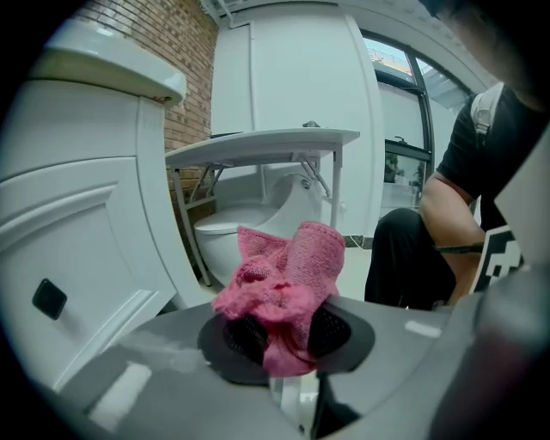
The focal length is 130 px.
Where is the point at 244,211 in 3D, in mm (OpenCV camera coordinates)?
(-157, -49, 596)

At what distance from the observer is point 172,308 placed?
8.47 inches

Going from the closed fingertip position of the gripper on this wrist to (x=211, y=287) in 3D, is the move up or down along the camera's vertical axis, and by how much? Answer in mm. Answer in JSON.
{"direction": "down", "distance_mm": 362}

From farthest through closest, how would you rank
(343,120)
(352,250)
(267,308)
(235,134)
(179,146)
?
(352,250) > (343,120) > (179,146) > (235,134) > (267,308)

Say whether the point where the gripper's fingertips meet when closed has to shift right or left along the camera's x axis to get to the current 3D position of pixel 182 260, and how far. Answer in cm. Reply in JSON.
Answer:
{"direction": "left", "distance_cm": 18.2}

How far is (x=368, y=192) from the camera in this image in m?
0.896

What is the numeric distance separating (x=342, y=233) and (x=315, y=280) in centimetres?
109.9

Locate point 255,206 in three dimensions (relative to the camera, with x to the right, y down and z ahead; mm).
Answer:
(-120, -84, 685)

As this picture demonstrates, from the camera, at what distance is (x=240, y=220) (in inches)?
20.67

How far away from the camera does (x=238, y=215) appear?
22.32 inches

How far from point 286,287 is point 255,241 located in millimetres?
58

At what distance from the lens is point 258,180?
98.5 cm

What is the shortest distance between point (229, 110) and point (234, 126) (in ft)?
0.530

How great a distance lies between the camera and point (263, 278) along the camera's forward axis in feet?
0.254

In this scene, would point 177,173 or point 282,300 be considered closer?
point 282,300

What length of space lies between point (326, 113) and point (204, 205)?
1.126m

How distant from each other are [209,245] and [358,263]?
0.958 metres

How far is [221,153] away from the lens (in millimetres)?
459

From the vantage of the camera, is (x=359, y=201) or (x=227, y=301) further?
(x=359, y=201)

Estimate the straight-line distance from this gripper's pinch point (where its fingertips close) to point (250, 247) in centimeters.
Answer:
4.5

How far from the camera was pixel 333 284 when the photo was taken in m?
0.077

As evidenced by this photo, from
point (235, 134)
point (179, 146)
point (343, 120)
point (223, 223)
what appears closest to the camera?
point (235, 134)

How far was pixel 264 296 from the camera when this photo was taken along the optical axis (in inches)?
2.51

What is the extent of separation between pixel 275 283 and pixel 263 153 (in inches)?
20.30

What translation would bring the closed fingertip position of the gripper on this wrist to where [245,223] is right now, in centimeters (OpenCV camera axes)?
(-13.8, -4.7, 39.7)

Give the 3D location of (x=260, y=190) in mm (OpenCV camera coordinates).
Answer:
(-136, -254, 1006)

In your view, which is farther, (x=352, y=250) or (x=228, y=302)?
(x=352, y=250)
